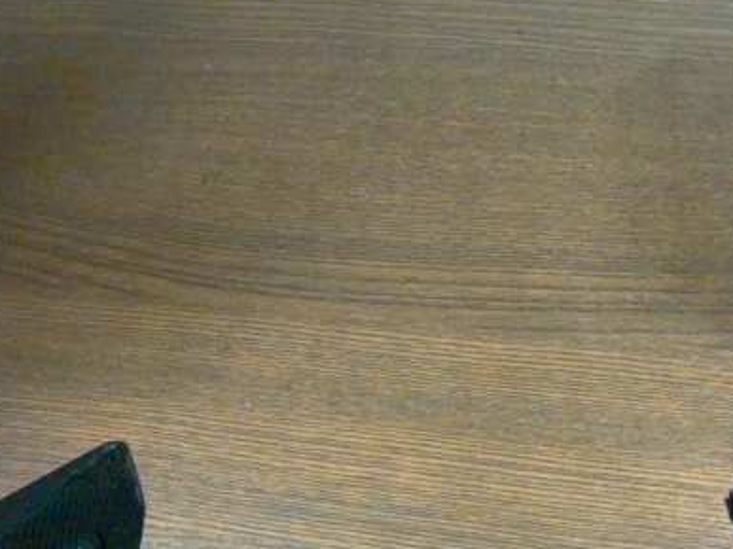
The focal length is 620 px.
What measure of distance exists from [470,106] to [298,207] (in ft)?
0.371

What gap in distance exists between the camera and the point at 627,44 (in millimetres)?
346

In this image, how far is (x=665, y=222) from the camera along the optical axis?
0.297 m

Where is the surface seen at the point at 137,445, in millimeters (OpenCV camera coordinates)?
(-106, 80, 304)

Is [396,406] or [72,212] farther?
[72,212]

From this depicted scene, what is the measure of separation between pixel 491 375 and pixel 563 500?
62 millimetres

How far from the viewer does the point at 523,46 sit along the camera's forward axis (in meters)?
0.358

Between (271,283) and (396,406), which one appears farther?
(271,283)

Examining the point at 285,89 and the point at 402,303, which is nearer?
the point at 402,303

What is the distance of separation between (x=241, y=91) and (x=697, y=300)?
28.3 cm

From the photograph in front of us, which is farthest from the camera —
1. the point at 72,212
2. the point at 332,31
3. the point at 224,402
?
the point at 332,31

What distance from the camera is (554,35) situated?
0.358 meters

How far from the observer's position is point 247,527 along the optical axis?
0.917ft

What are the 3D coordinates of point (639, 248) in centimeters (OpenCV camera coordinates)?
(13.7, -1.3, 29.5)

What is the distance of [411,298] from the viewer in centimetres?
30.6

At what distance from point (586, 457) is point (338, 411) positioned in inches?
4.49

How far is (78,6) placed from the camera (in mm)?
436

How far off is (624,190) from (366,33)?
18.7 centimetres

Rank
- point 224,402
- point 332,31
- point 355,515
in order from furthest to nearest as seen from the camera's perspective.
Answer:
point 332,31 → point 224,402 → point 355,515

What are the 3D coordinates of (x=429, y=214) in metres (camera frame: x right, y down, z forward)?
(0.034, -0.032, 0.323)

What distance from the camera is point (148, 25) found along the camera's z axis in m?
0.417

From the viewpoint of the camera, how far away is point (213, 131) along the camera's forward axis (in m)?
0.371

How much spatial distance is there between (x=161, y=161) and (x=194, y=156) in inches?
0.75
